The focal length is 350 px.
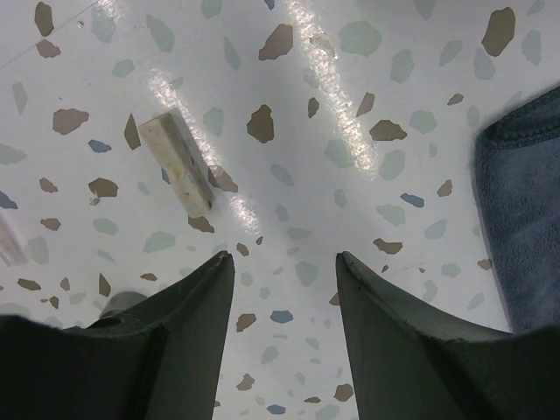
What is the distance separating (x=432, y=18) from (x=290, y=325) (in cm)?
20.4

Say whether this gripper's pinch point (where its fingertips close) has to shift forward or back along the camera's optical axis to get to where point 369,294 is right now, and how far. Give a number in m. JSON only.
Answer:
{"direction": "back", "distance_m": 0.057}

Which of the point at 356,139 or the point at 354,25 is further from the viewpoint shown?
the point at 356,139

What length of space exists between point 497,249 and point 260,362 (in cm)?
18.3

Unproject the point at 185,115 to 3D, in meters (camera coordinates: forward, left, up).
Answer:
(0.181, 0.054, 0.053)

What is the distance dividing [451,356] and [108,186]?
0.198 m

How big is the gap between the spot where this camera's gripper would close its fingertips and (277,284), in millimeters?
86

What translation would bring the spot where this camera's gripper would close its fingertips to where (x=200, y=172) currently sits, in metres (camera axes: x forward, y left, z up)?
(0.042, 0.046, 0.042)

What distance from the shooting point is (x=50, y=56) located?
0.544 feet

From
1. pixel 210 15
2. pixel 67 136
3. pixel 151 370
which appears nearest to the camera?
pixel 151 370

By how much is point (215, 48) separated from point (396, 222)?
0.142 m

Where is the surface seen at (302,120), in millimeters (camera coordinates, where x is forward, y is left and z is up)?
(185, -8, 51)

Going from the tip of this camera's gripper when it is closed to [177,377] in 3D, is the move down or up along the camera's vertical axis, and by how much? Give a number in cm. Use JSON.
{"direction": "down", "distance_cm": 1.7}

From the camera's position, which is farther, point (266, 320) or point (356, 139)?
point (266, 320)

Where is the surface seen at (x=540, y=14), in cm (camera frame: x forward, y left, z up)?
(16.7, -12.4, 9.9)

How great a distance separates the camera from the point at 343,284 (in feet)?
0.424

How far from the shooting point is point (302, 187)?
0.661 feet

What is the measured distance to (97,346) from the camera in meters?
0.045

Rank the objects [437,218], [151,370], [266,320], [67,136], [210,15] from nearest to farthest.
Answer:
[151,370] < [210,15] < [67,136] < [437,218] < [266,320]

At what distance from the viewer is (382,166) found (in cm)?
19.8

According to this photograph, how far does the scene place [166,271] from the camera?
222mm

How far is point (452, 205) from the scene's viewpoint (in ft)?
0.691

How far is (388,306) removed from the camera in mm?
83

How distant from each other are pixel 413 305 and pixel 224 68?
0.144 m

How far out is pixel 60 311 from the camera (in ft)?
0.761

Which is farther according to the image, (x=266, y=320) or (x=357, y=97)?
(x=266, y=320)

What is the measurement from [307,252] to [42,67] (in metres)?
0.173
